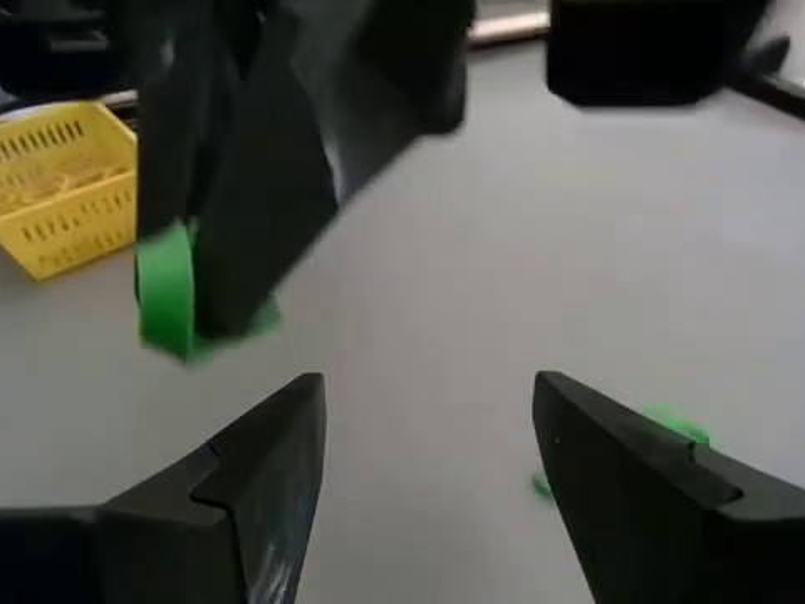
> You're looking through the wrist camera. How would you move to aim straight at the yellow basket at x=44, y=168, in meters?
The move is 0.282m to the left and 0.006m up.
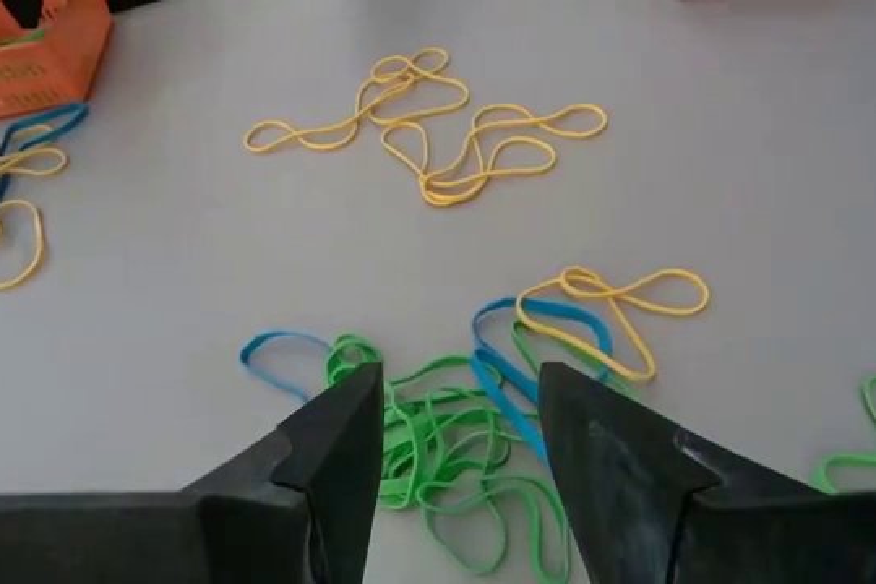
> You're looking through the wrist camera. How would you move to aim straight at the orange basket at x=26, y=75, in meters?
The move is 0.298m to the left and 0.078m up.
